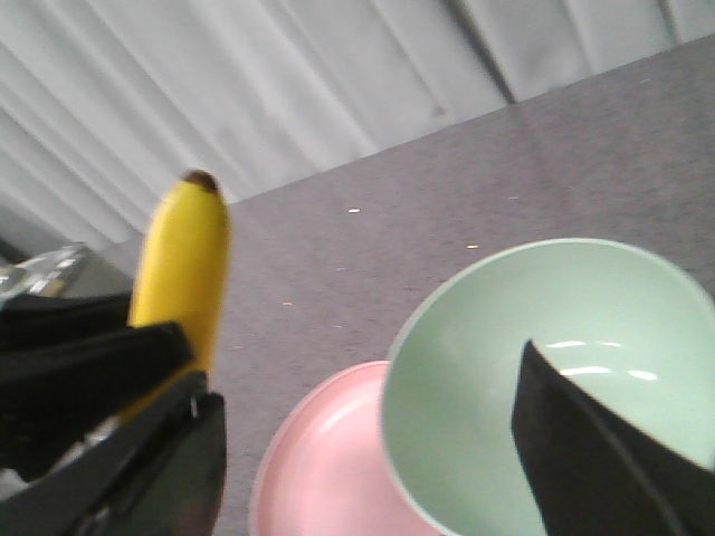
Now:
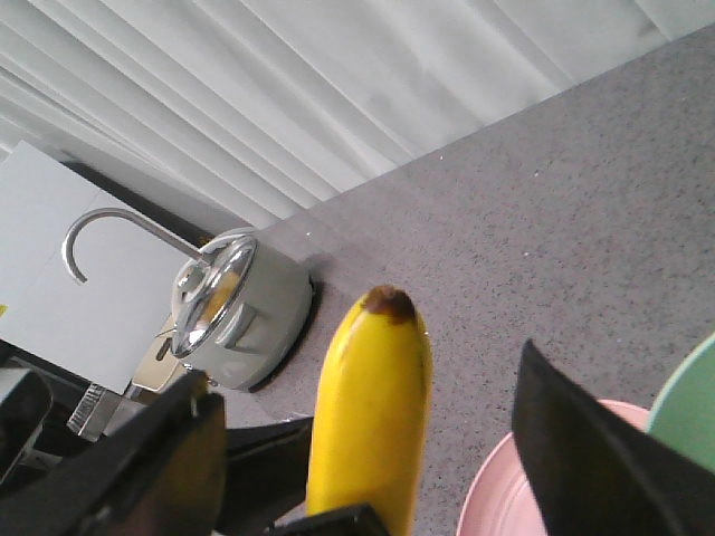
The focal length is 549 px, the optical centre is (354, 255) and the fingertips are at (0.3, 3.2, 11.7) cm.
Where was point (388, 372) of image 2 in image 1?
[197, 224]
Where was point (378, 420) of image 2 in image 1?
[187, 259]
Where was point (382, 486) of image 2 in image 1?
[189, 313]
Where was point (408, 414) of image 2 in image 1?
[210, 258]
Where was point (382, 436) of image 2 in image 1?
[190, 271]
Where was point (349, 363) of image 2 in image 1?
[170, 214]
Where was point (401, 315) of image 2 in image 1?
[209, 186]
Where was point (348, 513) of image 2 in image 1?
[162, 327]
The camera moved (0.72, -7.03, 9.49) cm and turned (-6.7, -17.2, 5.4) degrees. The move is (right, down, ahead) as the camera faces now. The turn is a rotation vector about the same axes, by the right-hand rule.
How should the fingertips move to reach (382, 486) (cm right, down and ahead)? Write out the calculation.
In image 1: (189, 313)
Lens distortion: small
With the camera's turn undone = (189, 313) rotated by (6.7, 17.2, -5.4) degrees = (362, 254)
Disparity in y = 254 - 486 = -232 px
Pixels from centre = 254 - 255 = -1 px
Depth = (focal length * move down - pixels from centre * move ahead) / disparity = (549 * (-7.03) - (-1) * 9.49) / (-232) = (-3859.47 - (-9.49)) / (-232) = -3849.98 / (-232) = 16.6 cm
Right of the camera = (x - centre x) * depth / focal length = (382 - 354) * 16.6 / 549 = 0.8 cm
Down from the camera = (y - centre y) * depth / focal length = (486 - 255) * 16.6 / 549 = 7.0 cm
Offset = (right, down, depth) - fingertips = (0.8, 7.0, 16.6) - (0.3, 3.2, 11.7) = (0.5, 3.8, 4.9) cm
Would the fingertips close on that exact spot? no
